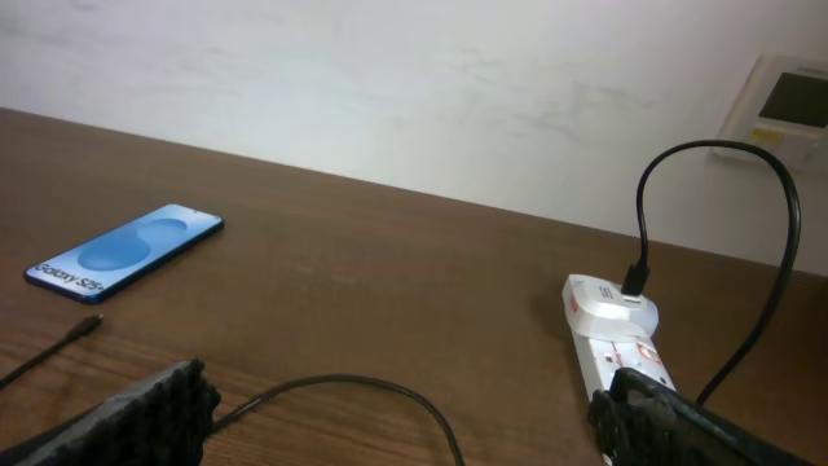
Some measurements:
Compared with the jaws, is the socket near (x=619, y=329) on the left or the right? Right.
Which is the closer one to the gripper tips, the charger near (x=337, y=378) or the black plug near (x=635, y=280)? The charger.
Does the end effector need a leftward or rightward shift to align with the phone near (x=124, y=253)? Left.
